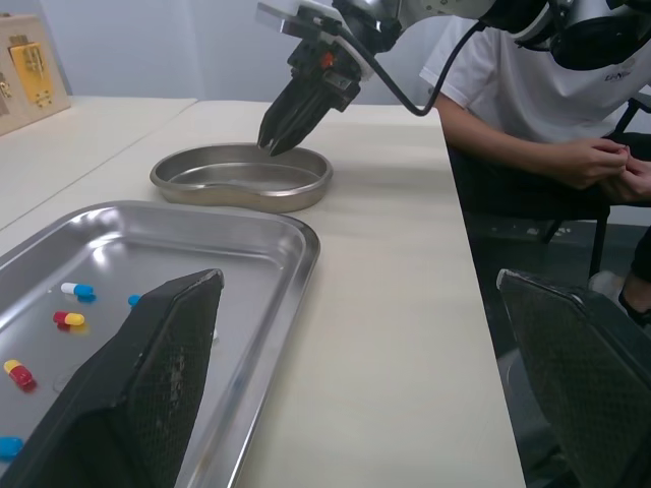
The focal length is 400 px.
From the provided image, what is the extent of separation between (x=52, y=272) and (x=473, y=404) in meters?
0.29

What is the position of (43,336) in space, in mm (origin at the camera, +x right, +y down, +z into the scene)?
(-175, 56, 241)

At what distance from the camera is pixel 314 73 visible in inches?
12.78

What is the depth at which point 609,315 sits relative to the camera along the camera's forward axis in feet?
0.23

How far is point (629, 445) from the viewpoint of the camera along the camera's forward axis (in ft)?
0.20

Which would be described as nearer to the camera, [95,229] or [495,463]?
[495,463]

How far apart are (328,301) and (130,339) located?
0.672 ft

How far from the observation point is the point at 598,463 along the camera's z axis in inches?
2.64

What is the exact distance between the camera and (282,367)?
0.22 m

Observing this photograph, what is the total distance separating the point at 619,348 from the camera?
0.208ft

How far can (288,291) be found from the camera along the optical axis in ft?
0.79

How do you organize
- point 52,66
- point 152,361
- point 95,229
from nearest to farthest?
point 152,361, point 95,229, point 52,66

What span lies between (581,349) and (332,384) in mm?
159

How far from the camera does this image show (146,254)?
12.18 inches

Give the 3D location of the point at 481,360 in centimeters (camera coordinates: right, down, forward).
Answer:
(8.7, 6.6, 22.7)

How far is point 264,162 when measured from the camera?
439 mm

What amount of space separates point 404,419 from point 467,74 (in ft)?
2.72

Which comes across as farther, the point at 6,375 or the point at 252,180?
the point at 252,180

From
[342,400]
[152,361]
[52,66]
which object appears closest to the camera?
[152,361]

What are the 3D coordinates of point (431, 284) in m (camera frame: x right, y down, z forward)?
(0.072, 0.028, 0.282)

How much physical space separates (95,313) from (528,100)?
899mm

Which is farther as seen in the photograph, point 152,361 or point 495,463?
point 495,463

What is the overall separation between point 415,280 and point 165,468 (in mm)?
237
